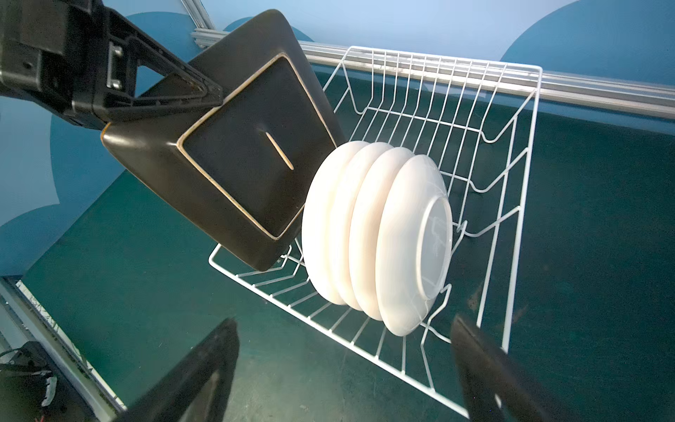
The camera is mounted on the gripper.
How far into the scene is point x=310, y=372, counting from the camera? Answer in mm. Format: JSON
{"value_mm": 324}
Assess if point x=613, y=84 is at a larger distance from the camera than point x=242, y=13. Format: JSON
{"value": false}
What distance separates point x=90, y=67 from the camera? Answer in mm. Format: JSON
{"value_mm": 142}
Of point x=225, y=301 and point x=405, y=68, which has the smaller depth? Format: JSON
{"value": "point x=225, y=301"}
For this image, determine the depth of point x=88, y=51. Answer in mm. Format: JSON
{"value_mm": 141}
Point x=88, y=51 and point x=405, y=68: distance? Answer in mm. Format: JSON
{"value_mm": 465}
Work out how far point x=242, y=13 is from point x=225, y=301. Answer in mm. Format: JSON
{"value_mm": 673}
